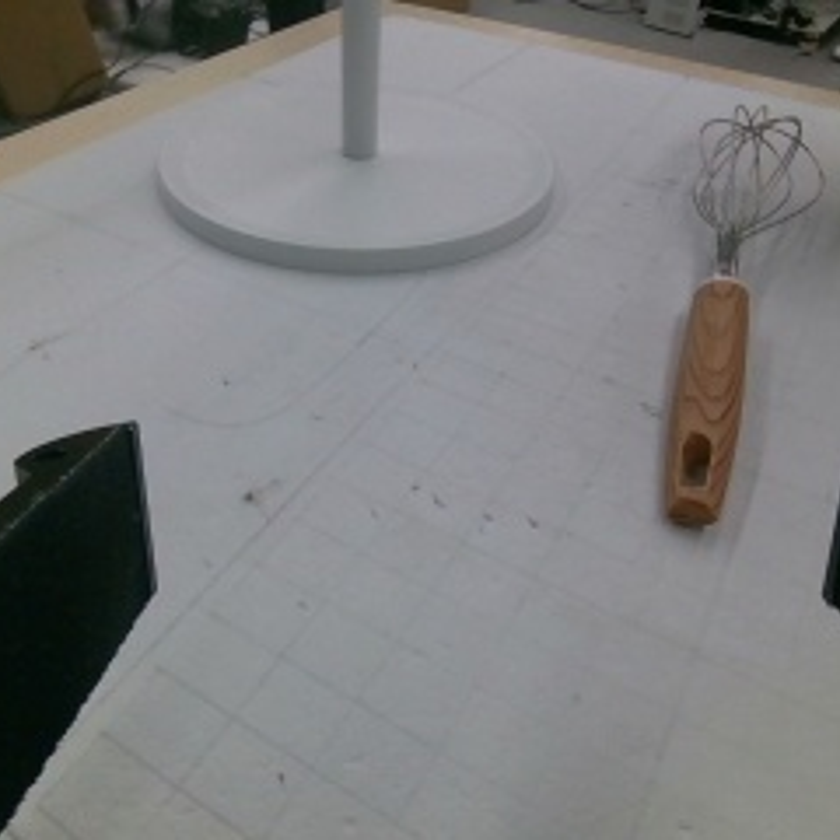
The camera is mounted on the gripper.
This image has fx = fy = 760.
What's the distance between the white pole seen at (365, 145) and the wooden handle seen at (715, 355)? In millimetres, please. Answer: 221 mm
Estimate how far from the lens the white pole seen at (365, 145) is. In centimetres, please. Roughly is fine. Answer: 40 cm
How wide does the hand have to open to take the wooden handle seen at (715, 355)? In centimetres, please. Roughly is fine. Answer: 2 cm
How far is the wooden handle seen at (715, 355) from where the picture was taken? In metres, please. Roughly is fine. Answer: 0.28 m
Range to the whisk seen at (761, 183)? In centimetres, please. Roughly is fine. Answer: 44 cm
